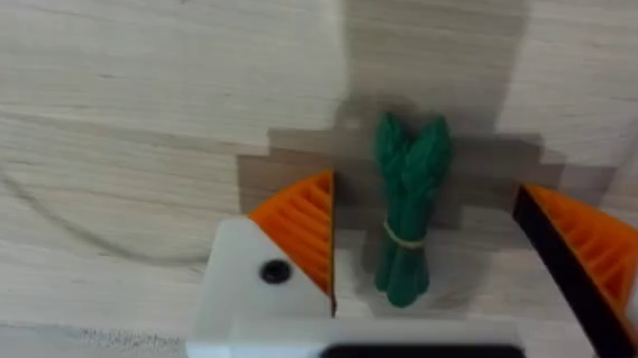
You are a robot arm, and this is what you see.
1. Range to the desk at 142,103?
Approx. 7.0 in.
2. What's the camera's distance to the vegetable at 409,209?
Approx. 6.9 in.
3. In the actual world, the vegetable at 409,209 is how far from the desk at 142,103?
Approx. 4.9 in.
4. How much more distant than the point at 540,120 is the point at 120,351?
Approx. 3.4 in.
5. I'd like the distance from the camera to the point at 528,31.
Approx. 6.3 in.
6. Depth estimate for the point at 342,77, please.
Approx. 6.7 in.
